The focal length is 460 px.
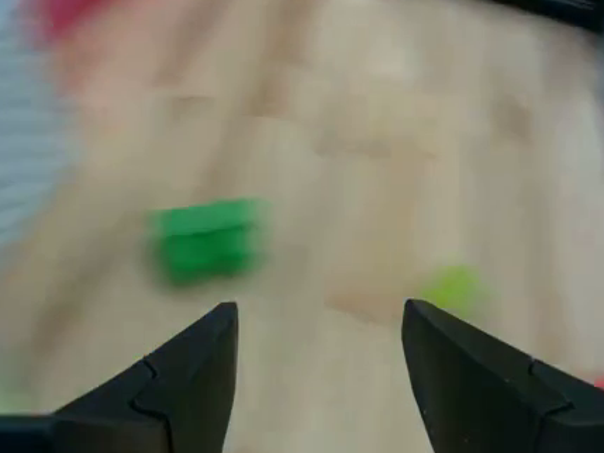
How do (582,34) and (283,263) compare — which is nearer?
(283,263)

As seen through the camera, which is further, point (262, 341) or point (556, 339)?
point (556, 339)

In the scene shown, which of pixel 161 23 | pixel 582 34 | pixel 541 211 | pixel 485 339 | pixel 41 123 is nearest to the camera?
pixel 485 339

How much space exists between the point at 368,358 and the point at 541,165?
9.49 inches

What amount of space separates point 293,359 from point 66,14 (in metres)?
0.316

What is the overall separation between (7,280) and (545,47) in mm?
537

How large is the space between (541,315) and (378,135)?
0.178 m

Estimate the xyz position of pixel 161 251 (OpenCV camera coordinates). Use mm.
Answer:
(-80, 14, 255)

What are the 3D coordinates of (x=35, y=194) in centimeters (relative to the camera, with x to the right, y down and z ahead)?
(-15.7, -1.9, 26.2)

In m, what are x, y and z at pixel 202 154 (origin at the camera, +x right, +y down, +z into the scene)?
(-0.073, -0.052, 0.328)

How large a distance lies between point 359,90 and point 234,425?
289 millimetres

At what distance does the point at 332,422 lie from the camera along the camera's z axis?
246 mm

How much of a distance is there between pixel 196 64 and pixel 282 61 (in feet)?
0.244

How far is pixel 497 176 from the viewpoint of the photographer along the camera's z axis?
1.230ft

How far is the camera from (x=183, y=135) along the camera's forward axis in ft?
1.094

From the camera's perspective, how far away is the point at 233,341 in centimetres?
9.3

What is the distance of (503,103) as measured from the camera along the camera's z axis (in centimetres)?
42.8

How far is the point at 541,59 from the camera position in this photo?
1.578 feet

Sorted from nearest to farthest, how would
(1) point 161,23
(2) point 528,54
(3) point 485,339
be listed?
(3) point 485,339, (1) point 161,23, (2) point 528,54

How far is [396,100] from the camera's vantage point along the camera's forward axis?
40.2cm

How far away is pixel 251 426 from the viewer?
0.237 m

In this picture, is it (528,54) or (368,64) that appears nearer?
(368,64)

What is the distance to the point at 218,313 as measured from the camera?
0.098 m
